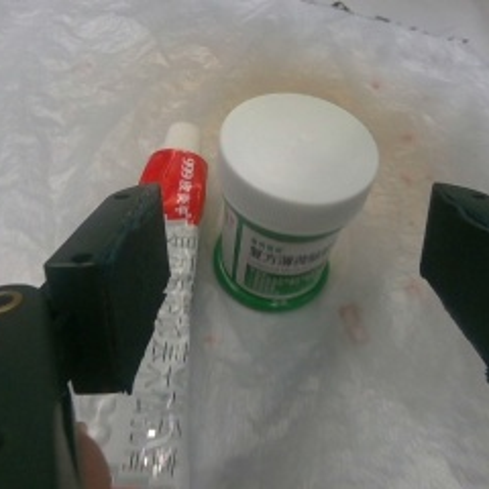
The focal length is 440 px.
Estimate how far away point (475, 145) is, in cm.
20.7
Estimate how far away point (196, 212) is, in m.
0.141
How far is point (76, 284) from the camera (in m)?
0.069
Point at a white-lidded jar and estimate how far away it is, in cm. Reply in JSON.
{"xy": [298, 159], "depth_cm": 10.6}
